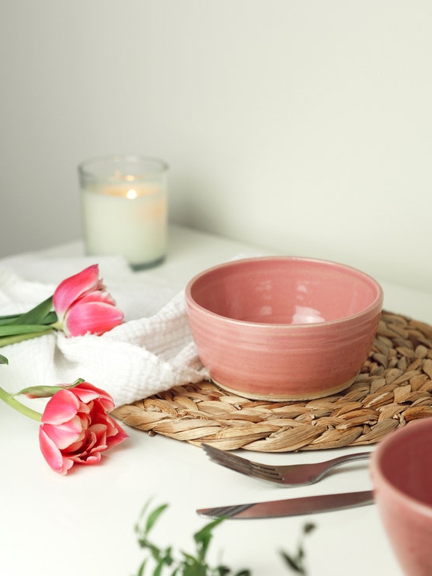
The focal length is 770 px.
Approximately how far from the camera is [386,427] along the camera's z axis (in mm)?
570

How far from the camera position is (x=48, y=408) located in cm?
53

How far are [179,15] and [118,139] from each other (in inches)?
9.9

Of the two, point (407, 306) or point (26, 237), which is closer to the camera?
point (407, 306)

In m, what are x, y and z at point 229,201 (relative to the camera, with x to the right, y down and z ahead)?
(0.02, -0.12, 1.07)

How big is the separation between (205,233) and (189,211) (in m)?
0.05

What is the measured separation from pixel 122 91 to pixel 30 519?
824 mm

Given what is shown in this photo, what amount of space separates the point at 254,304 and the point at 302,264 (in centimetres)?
6

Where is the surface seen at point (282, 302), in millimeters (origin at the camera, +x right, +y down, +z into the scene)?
(61, 13, 708)

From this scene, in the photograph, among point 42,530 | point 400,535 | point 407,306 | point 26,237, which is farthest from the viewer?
point 26,237

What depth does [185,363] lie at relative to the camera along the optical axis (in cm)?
64

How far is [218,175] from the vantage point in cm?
107

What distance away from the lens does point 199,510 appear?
1.60ft

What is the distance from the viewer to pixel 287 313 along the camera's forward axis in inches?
27.9

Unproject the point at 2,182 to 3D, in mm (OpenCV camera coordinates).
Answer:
(-419, -206, 1506)

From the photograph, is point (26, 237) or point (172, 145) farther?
point (26, 237)

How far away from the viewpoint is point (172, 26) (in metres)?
1.06

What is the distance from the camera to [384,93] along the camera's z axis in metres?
0.85

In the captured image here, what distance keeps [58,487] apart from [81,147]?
0.88 meters

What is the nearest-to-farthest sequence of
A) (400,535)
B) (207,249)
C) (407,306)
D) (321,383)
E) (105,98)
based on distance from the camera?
(400,535) → (321,383) → (407,306) → (207,249) → (105,98)

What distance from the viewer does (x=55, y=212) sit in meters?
1.41

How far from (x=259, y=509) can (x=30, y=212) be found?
109 cm

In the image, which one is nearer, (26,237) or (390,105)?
(390,105)
